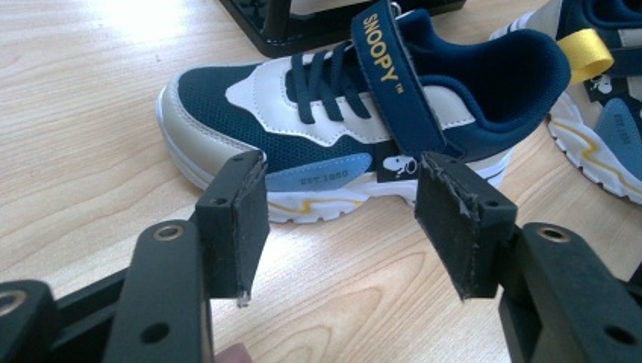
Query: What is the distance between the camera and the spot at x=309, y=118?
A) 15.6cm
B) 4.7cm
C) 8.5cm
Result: A
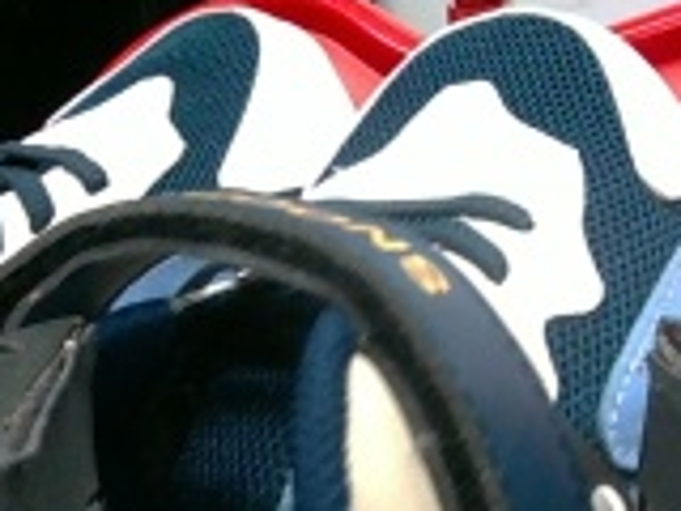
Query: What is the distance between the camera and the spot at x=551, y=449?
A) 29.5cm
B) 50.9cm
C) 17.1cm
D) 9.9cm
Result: D
